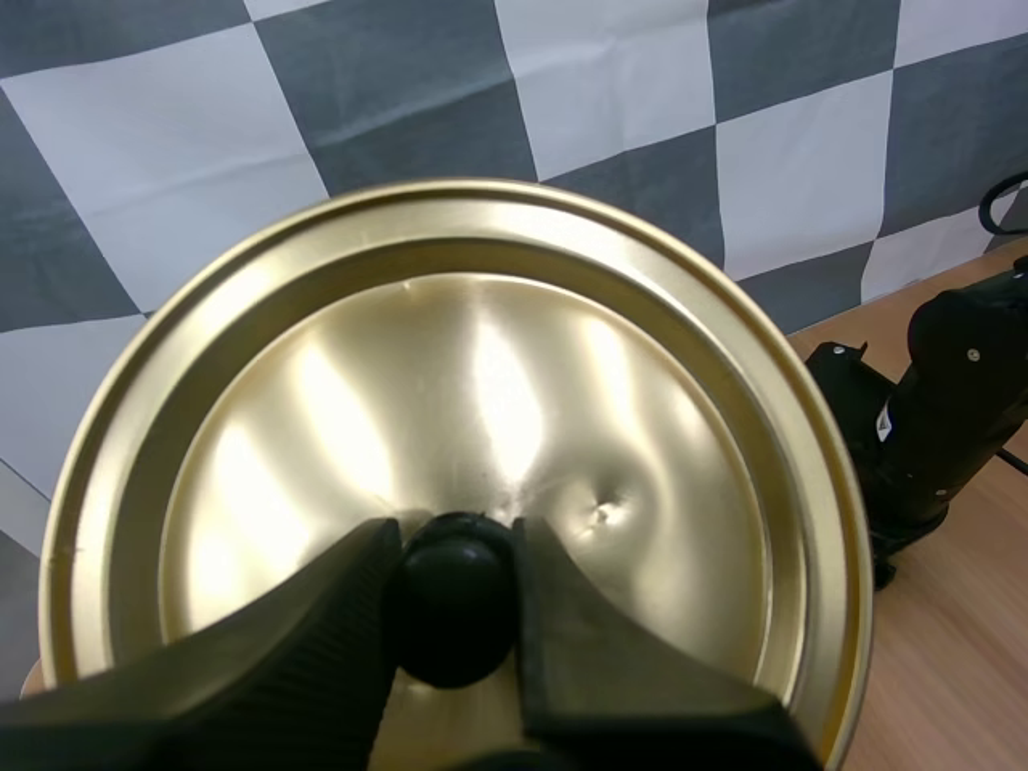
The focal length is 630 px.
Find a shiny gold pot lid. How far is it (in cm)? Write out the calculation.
Position in the image: (501, 349)
Edges: (86, 413), (856, 492)
Span in the image = √((856 - 86)² + (492 - 413)²) = 774 px
Real span ≈ 17.4 cm
Depth = focal length × real span / span in the image = 630 × 17.4 / 774 = 14.2 cm
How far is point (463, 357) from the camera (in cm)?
15.1
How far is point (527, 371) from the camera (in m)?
0.150
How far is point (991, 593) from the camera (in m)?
0.428
